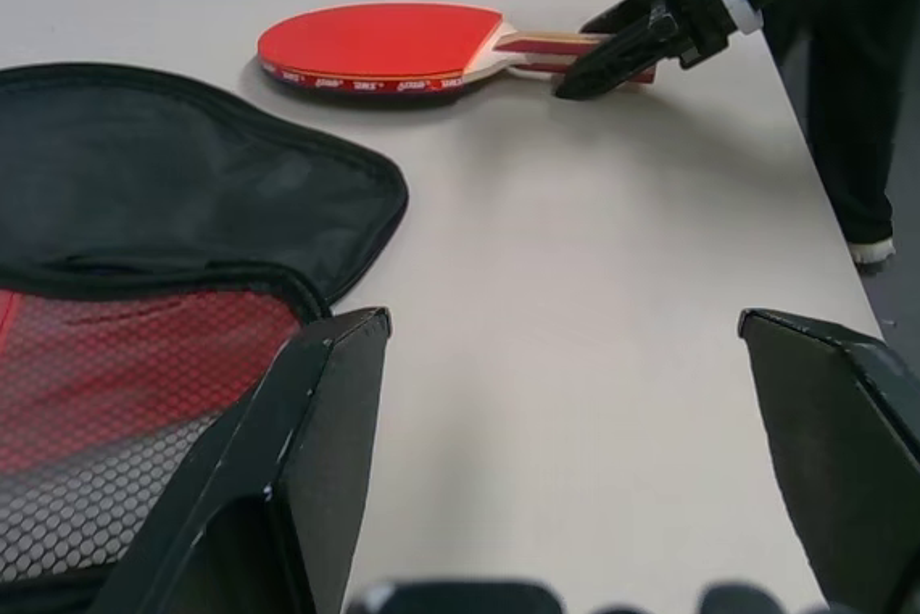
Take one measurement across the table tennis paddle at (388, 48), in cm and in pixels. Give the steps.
Actual size ~ 20.8 cm
Edge pixels: (258, 48), (592, 48)
Size in the image = 592 - 258 = 334 px
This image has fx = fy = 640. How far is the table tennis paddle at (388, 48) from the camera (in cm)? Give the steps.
Depth = focal length * actual size / size in the image = 640 * 20.8 / 334 = 39.9 cm
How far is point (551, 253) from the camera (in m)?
0.291
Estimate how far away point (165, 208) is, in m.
0.295
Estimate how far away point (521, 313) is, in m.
0.263
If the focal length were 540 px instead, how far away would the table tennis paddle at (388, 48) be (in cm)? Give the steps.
Depth = focal length * actual size / size in the image = 540 * 20.8 / 334 = 33.6 cm
